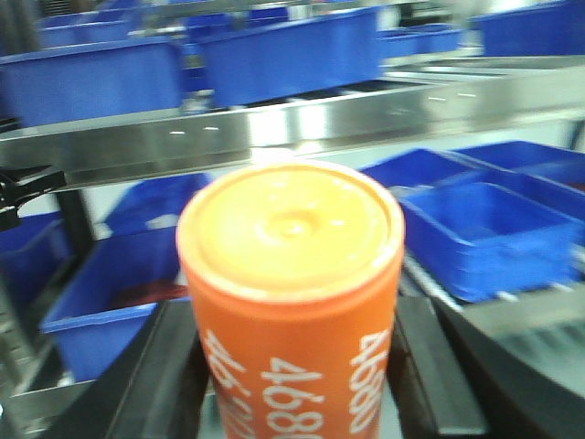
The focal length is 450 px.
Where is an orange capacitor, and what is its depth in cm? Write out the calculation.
Position in the image: (291, 273)
Edge pixels: (192, 299), (396, 299)
Size in the image = 396 - 192 = 204 px
Real size: about 3.9 cm
Depth = focal length * real size / size in the image = 450 * 3.9 / 204 = 8.6 cm
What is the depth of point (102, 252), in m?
1.381
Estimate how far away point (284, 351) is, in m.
0.079
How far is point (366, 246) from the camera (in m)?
0.083
